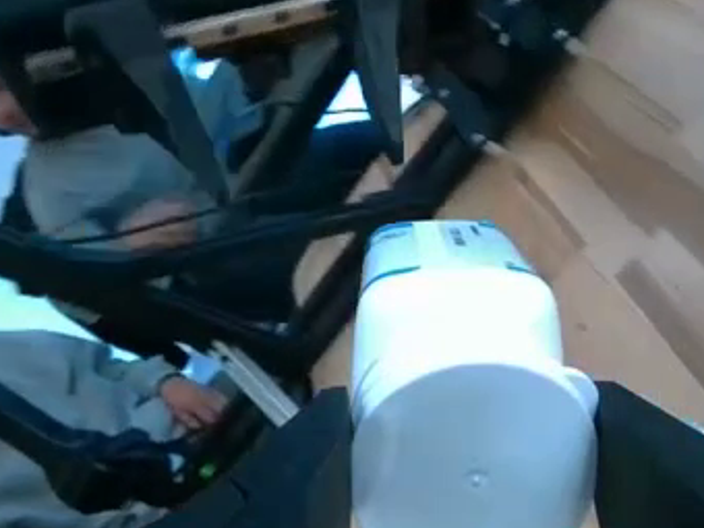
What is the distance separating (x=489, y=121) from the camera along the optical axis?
59.6 cm

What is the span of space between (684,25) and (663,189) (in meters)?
0.135

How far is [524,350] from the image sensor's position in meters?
0.096

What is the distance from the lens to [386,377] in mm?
97

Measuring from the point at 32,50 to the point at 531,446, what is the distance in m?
0.225

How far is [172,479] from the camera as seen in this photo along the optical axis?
2.709ft

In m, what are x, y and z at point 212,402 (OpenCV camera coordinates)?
(-0.179, 0.180, 0.879)

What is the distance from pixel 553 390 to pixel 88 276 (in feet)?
1.925

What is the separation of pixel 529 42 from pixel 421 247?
19.54 inches

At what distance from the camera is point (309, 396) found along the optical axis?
0.720 m

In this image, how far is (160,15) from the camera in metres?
0.236

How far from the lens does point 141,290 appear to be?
25.03 inches

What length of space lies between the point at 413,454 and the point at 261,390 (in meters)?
0.597

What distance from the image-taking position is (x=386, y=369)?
9.9cm

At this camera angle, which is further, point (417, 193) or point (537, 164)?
point (417, 193)

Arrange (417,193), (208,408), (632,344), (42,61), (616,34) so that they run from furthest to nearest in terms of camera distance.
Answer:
1. (208,408)
2. (417,193)
3. (616,34)
4. (632,344)
5. (42,61)

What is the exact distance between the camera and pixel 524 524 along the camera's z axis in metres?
0.097

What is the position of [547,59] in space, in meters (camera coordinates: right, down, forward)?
(0.167, -0.174, 0.568)

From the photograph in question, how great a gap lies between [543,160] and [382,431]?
1.597 ft

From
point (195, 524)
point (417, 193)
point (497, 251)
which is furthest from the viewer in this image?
point (417, 193)

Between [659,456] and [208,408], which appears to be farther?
[208,408]

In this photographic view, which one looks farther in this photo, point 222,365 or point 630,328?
point 222,365

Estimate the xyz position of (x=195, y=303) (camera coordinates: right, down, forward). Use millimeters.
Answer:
(-151, 39, 673)
